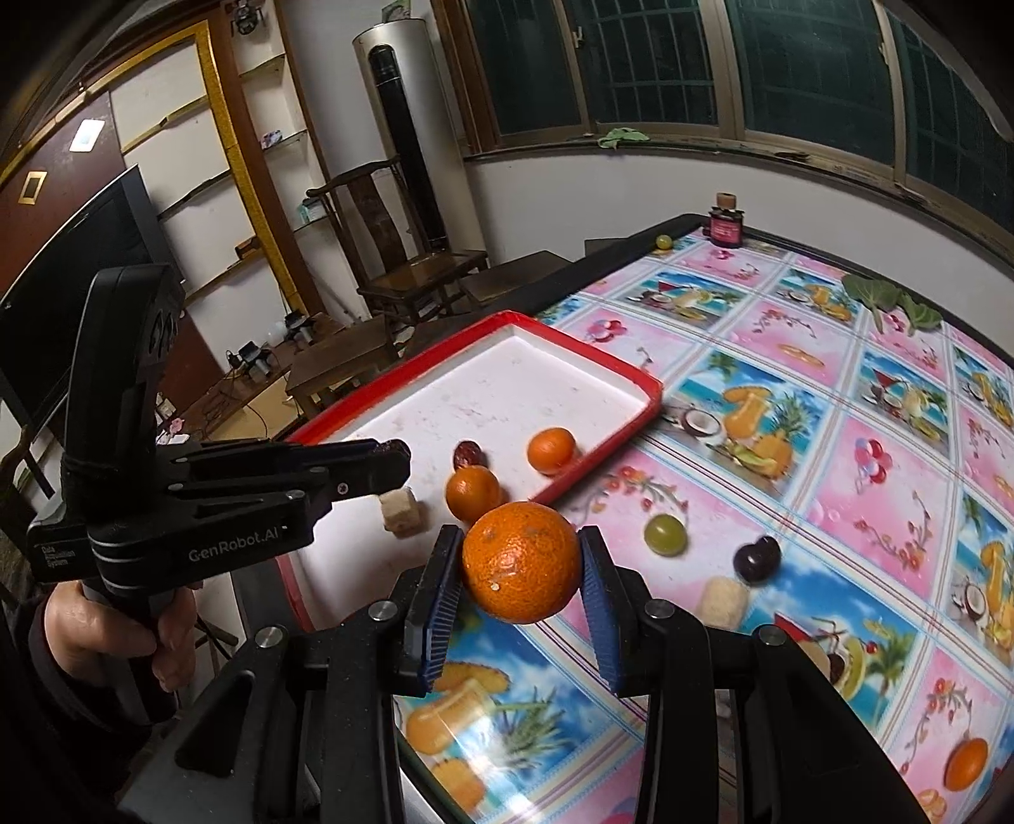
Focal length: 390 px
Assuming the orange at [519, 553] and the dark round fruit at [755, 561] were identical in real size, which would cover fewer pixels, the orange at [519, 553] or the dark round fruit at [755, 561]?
the dark round fruit
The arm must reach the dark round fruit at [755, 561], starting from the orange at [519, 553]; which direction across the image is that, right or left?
right
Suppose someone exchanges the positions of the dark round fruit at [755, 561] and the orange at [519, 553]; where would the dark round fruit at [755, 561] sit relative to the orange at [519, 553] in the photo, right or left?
left
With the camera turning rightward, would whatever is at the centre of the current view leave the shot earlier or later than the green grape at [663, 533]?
earlier
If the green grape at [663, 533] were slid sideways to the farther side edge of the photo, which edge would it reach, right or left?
left
